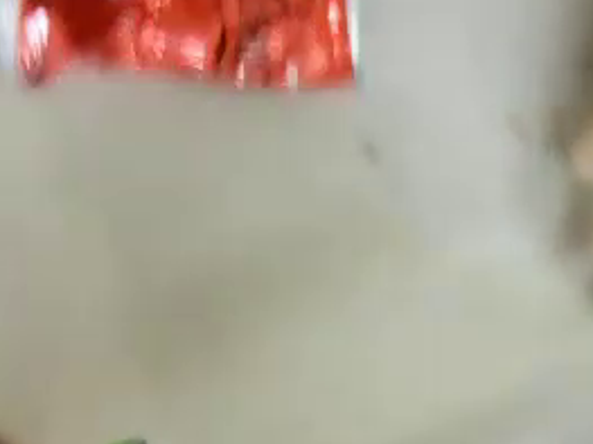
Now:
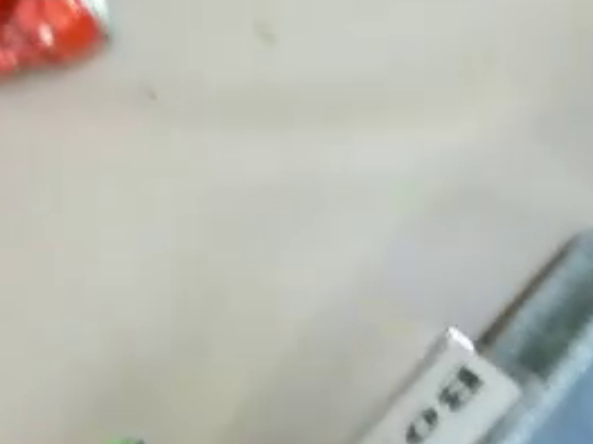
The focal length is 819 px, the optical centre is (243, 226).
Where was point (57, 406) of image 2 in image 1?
[160, 420]
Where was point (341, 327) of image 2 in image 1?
[466, 434]
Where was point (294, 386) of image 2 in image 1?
out of view
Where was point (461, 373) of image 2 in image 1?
out of view
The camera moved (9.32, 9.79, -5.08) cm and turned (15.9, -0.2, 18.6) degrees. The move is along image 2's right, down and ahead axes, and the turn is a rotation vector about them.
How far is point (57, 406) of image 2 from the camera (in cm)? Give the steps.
Same point in image 1: (160, 420)
Lens distortion: too large to triangulate
Depth ≈ 35.8 cm
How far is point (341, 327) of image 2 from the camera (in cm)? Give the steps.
Same point in image 1: (466, 434)
Lens distortion: too large to triangulate
Depth ≈ 35.6 cm
